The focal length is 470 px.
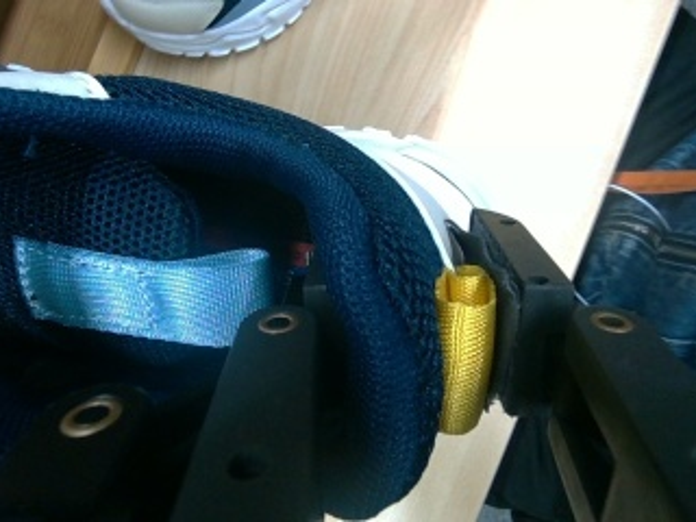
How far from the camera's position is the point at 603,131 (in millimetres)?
289

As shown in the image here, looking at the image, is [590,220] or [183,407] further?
[590,220]

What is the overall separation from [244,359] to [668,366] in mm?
61

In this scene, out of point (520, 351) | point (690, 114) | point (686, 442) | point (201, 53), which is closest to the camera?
point (686, 442)

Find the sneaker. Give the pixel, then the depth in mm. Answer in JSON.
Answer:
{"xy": [144, 196], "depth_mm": 95}

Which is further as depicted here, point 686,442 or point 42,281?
point 42,281

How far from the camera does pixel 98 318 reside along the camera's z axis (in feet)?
0.33

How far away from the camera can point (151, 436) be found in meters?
0.06

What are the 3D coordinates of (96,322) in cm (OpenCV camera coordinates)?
(-5.1, 1.3, 10.2)

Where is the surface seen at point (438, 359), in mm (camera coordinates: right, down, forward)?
(16, 17, 80)

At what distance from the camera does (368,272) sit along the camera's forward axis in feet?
0.26

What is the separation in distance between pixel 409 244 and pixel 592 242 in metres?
0.28

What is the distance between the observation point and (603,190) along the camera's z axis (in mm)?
289

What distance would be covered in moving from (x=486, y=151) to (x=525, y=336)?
234 mm

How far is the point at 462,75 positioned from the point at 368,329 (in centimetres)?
26.1

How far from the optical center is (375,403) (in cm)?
7.7

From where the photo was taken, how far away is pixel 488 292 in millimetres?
89

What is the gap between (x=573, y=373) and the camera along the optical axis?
0.07m
